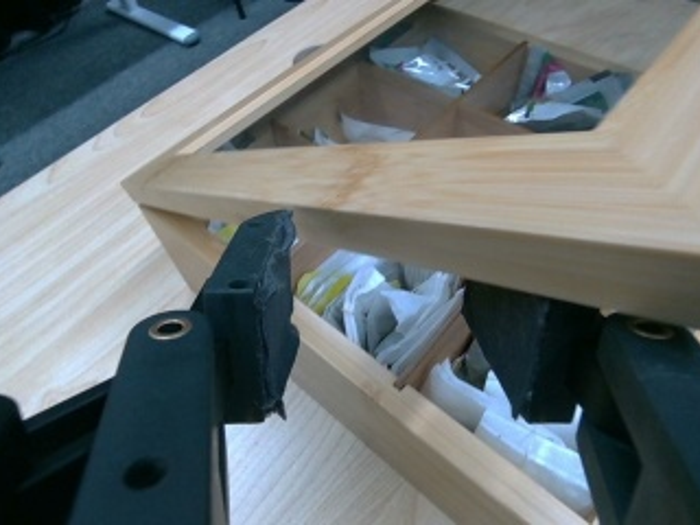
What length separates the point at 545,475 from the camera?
0.14 m

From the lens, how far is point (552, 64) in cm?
26.9

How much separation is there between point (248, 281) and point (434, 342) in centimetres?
10.4

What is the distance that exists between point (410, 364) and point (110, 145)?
318mm

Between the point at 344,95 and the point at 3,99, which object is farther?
the point at 3,99

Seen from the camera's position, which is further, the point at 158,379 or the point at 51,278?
the point at 51,278

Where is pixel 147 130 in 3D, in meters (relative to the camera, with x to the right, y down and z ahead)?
(-0.161, -0.106, 0.377)

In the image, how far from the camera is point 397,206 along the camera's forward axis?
9.7 centimetres

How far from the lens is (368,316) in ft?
0.64

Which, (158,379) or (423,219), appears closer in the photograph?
(158,379)

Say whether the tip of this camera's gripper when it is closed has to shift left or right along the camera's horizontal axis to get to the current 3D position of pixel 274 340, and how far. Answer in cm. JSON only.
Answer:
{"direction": "left", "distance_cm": 2.3}

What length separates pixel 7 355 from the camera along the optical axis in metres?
0.27

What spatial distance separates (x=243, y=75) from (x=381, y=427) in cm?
34.0

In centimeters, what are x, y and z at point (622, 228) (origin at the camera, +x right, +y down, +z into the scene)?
(3.8, -0.5, 6.5)

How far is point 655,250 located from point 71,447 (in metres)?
0.08

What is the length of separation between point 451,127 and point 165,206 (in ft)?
0.49

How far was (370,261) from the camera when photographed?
0.22 meters

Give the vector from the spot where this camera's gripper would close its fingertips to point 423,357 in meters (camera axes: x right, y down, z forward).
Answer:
(0.017, 0.032, 0.056)

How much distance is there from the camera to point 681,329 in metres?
0.07

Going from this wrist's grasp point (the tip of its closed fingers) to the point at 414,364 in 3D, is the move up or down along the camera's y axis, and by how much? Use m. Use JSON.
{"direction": "down", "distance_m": 0.033}

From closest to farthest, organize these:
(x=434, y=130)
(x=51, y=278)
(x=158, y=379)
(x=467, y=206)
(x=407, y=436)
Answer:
(x=158, y=379) → (x=467, y=206) → (x=407, y=436) → (x=434, y=130) → (x=51, y=278)

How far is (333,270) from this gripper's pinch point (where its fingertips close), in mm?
106

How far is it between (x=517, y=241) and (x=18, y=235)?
1.149 ft

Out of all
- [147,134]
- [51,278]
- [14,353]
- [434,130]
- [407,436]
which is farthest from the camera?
[147,134]

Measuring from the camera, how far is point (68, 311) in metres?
0.28

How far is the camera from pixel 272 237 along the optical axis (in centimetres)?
9.8

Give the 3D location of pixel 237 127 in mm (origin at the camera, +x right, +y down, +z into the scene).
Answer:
(-58, -70, 245)
